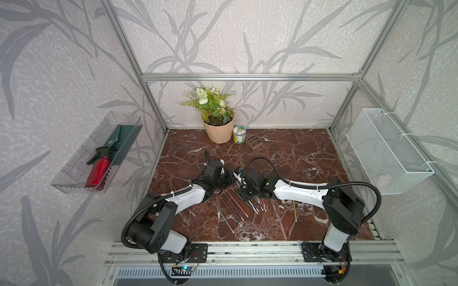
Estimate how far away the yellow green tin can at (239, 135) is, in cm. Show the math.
Edges: (239, 126), (239, 144)
Physical size ~ 11.4 cm
Apparent size = 144 - 126 = 18 px
Focal length ~ 180 px
Distance = focal length * physical size / apparent size = 180 * 11.4 / 18 = 114.0 cm
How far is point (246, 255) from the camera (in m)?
0.756
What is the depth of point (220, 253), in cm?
76.3
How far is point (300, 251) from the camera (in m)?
0.770
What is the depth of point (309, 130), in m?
1.229
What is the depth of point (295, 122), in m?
1.250
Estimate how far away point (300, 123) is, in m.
1.263
